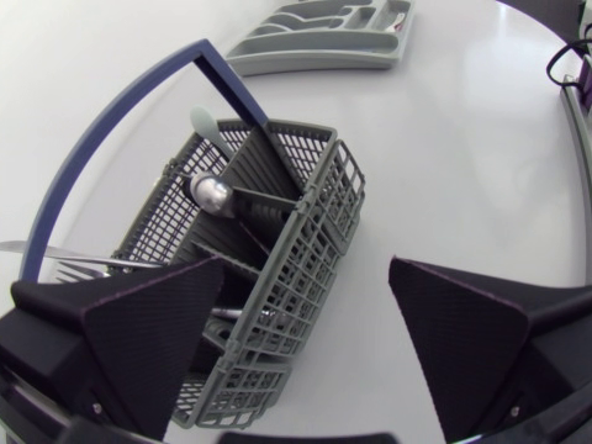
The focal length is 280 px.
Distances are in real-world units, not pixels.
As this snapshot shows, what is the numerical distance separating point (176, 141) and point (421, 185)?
43.8 cm

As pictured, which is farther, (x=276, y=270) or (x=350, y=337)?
(x=350, y=337)

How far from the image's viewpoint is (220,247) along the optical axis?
0.219m

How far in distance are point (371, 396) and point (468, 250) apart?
0.507 feet

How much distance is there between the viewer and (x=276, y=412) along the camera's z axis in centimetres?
21.4

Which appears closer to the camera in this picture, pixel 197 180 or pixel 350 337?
pixel 197 180

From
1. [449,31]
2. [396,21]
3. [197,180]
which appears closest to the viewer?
[197,180]

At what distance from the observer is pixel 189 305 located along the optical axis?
0.263ft

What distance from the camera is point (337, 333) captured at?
0.233 metres

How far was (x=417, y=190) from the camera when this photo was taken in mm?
269

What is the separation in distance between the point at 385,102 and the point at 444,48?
189mm

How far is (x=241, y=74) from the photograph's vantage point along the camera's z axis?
20.34 inches

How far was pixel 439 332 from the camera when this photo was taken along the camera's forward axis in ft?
0.231

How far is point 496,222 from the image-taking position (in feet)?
0.723

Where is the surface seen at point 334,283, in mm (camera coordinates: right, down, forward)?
(36, 57, 256)

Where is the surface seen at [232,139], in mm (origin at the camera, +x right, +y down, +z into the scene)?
(-62, -79, 259)

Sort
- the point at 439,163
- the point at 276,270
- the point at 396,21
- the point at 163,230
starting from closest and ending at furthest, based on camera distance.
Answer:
the point at 276,270, the point at 163,230, the point at 439,163, the point at 396,21

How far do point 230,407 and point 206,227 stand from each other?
0.130 m

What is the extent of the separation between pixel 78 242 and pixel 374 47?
714mm

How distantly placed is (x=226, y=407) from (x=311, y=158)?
0.197 m

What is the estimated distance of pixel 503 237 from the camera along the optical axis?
21.1 centimetres

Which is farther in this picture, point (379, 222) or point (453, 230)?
point (379, 222)

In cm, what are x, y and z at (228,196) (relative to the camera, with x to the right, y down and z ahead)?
(-4.9, -1.8, 20.1)
